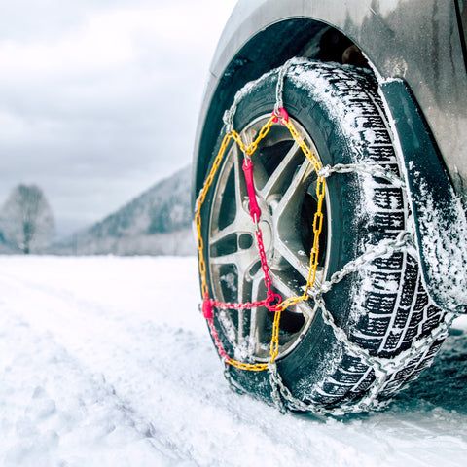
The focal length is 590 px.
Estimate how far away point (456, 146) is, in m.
0.820
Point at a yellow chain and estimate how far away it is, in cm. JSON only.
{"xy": [315, 231], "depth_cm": 99.7}
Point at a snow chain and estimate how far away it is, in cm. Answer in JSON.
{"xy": [311, 291], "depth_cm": 100.9}
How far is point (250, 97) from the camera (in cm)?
118.3
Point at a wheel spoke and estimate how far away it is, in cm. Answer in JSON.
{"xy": [281, 173], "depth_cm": 113.7}
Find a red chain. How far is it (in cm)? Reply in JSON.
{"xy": [270, 295], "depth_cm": 113.6}
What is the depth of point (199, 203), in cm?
135.9
